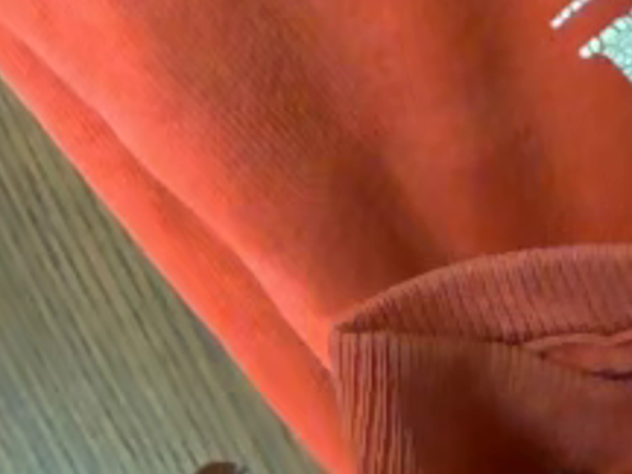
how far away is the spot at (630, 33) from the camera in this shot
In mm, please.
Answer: Roughly 102 mm
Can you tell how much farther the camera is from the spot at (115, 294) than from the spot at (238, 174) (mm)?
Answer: Roughly 32 mm
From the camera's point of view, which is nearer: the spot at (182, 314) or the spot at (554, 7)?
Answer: The spot at (554, 7)
